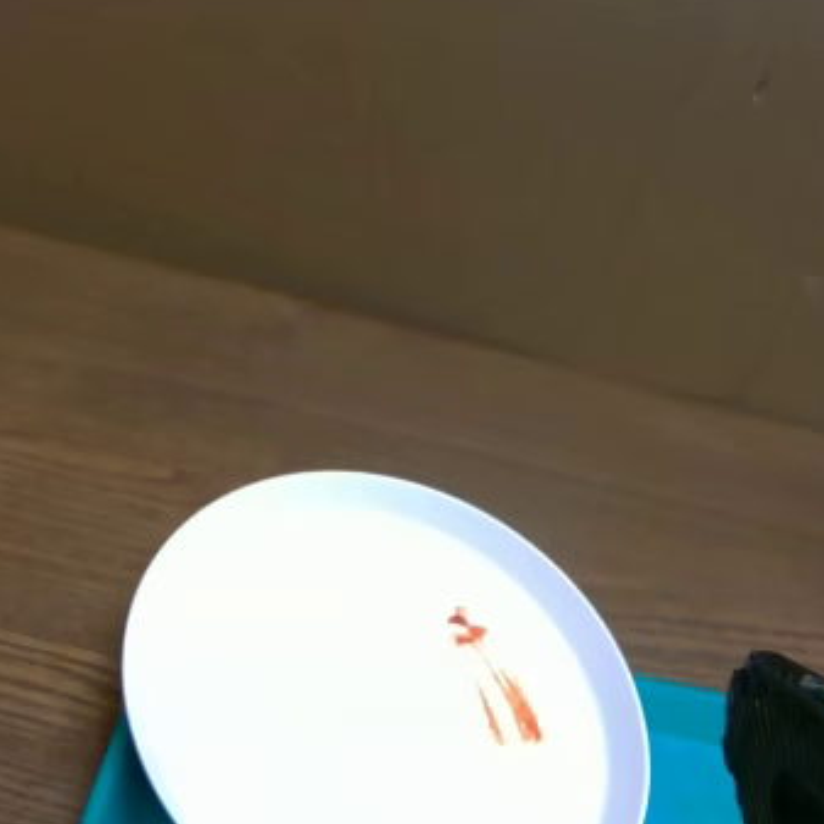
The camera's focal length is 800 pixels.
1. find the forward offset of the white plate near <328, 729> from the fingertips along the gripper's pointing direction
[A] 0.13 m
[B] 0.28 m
[A] 0.13 m
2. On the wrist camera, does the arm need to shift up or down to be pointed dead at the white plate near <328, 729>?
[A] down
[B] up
[A] down
